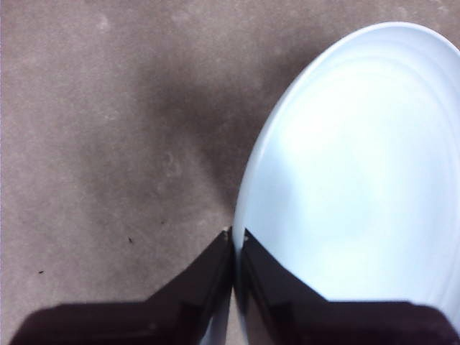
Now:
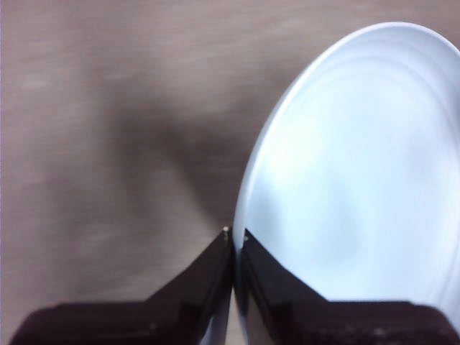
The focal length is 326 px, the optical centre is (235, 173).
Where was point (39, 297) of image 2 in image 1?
[110, 230]
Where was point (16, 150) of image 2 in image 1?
[84, 94]
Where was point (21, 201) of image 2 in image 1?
[91, 142]
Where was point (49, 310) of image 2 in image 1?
on the gripper
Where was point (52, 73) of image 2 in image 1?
[114, 19]
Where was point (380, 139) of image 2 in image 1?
out of view
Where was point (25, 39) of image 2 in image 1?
out of view
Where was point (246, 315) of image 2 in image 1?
on the gripper
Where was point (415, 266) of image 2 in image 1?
out of view
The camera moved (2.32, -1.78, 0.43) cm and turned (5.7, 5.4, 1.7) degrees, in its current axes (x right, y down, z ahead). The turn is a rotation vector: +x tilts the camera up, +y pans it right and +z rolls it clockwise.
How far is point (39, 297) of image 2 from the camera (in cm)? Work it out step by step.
Same point in image 1: (110, 230)
Lens distortion: small
With the camera's turn undone = (110, 230) rotated by (-5.7, -5.4, -1.7) degrees = (72, 272)
Shift in x = 72 - 39 = 33 px
Pixels from centre = 72 - 235 = -163 px
Depth = (focal length · move right - pixels from centre · move ahead) / shift = (326 · 2.32 - (-163) · 0.43) / 33 = (756.32 - (-70.09)) / 33 = 826.41 / 33 = 25.0 cm
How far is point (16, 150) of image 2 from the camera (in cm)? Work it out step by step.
Same point in image 1: (84, 94)
Lens distortion: small
With the camera's turn undone = (84, 94) rotated by (-5.7, -5.4, -1.7) degrees = (46, 130)
Shift in x = 46 - 16 = 30 px
Pixels from centre = 46 - 235 = -189 px
Depth = (focal length · move right - pixels from centre · move ahead) / shift = (326 · 2.32 - (-189) · 0.43) / 30 = (756.32 - (-81.27)) / 30 = 837.59 / 30 = 27.9 cm
